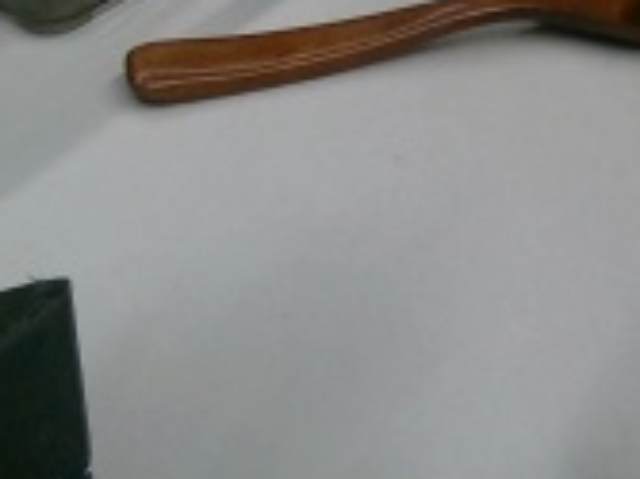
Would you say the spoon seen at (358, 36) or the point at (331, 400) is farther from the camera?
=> spoon seen at (358, 36)
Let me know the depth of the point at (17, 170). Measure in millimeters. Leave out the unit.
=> 188
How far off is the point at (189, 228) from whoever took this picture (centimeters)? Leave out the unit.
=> 18.0
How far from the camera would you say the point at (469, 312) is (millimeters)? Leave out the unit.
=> 168
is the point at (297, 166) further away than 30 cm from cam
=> no
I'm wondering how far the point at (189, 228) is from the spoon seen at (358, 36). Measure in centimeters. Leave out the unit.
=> 7.0
